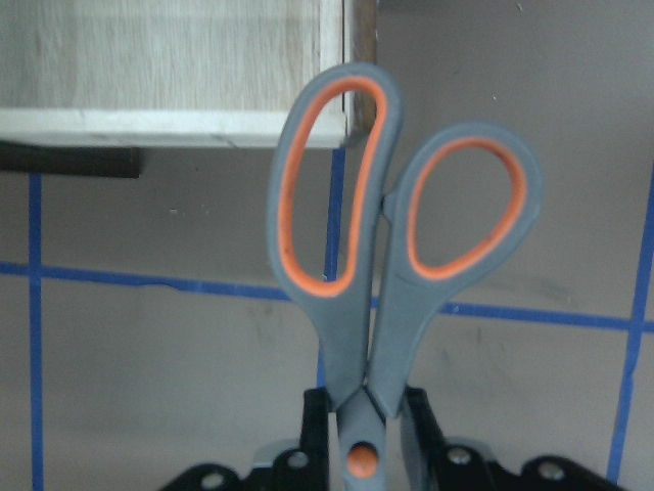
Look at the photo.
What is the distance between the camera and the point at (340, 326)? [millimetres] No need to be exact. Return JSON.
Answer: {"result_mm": 143}
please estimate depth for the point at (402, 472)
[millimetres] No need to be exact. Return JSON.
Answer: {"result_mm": 386}
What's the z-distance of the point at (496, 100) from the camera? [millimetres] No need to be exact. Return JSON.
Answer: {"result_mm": 347}
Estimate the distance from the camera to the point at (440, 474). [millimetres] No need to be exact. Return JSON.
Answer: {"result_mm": 108}
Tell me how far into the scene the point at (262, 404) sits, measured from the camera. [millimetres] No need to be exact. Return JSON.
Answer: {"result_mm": 385}
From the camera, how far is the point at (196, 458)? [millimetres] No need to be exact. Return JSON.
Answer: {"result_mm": 394}
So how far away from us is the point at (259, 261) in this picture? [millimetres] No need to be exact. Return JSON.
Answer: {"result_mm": 371}
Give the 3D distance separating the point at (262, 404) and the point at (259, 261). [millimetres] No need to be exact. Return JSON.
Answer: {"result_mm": 118}
